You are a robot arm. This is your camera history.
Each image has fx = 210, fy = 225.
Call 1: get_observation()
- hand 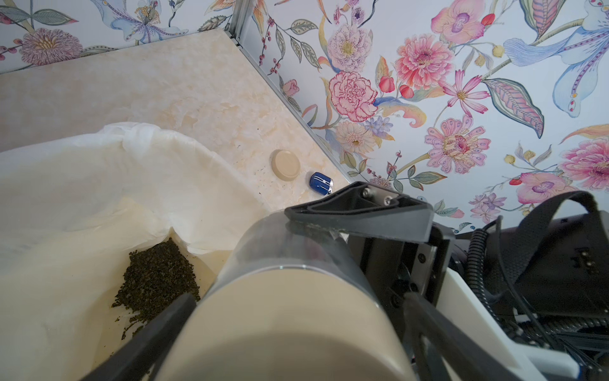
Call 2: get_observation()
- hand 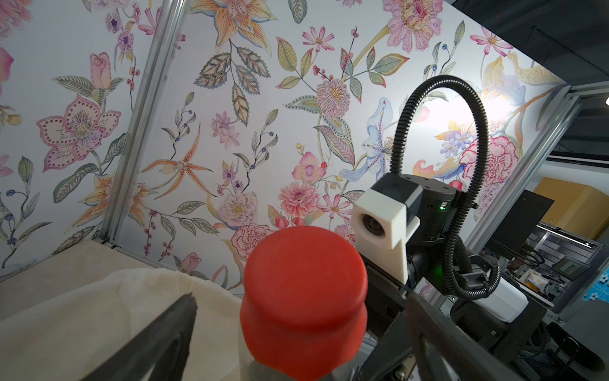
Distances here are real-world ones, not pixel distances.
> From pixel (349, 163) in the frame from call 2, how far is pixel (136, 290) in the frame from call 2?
About 53.7 centimeters, straight-line.
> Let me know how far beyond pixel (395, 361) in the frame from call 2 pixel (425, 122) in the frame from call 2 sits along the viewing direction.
The gap is 47.0 centimeters.
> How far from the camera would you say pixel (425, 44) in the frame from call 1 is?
Close to 47.7 centimeters.
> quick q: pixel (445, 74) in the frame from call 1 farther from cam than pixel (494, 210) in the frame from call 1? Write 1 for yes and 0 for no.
0
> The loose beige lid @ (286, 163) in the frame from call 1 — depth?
Maybe 59.6 centimeters.
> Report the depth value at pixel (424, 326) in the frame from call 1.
Pixel (424, 326) in the frame from call 1 sits about 8.3 centimeters away.
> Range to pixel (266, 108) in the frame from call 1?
The depth is 65.1 centimeters.
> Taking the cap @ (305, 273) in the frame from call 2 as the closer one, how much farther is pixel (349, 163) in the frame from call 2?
52.5 centimeters.
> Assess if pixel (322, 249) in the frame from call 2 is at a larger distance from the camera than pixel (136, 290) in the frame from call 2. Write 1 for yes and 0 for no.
0
